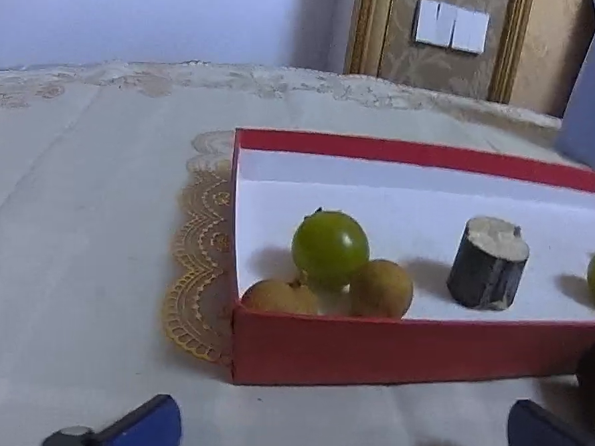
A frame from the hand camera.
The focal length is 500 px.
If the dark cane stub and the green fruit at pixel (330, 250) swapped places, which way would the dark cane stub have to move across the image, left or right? Left.
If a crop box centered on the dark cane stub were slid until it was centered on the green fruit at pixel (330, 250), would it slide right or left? Left.
